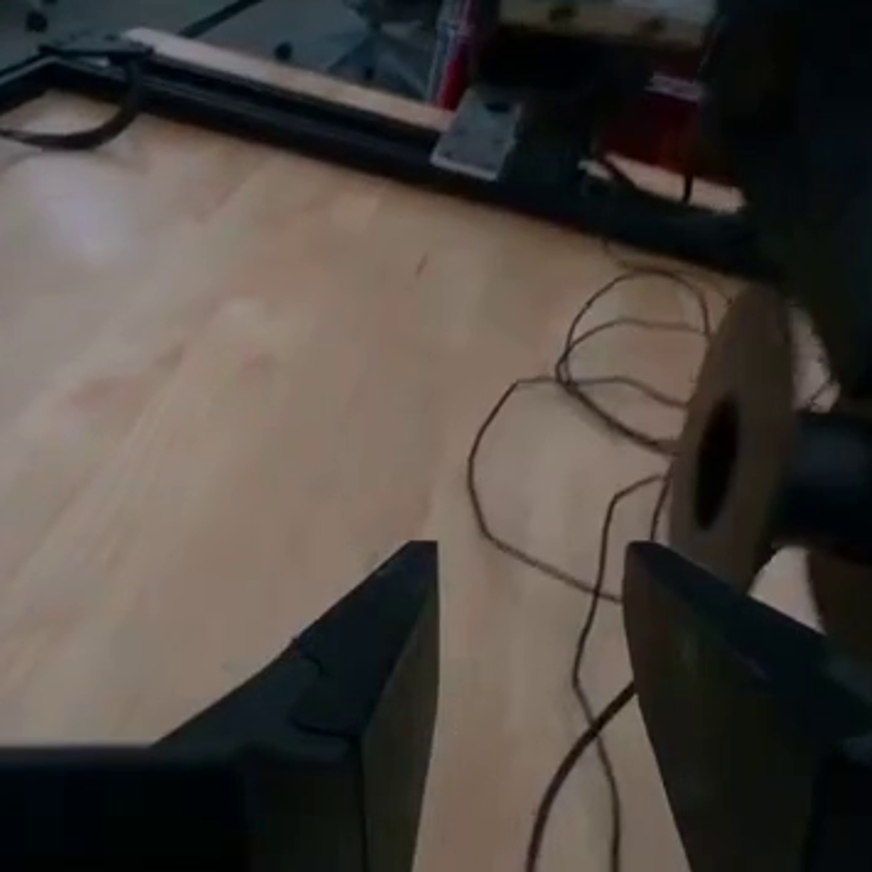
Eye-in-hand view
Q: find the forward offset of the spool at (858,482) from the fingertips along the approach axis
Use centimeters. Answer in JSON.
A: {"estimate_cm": 3.1}
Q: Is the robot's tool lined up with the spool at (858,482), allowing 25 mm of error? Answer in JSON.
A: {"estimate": false}
